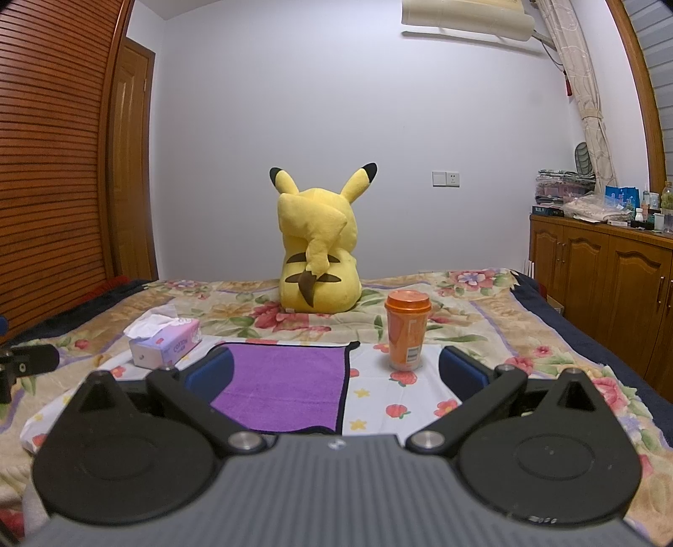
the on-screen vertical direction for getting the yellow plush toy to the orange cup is down
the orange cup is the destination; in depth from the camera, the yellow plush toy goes closer
